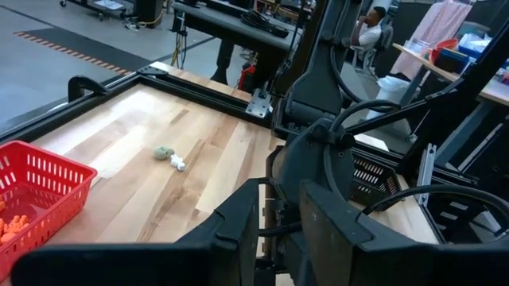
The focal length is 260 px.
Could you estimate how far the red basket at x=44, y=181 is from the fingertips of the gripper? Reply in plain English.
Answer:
I'd put it at 13.9 in.
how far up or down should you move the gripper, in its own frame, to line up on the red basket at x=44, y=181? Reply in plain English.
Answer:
You'd move 3.9 in down.
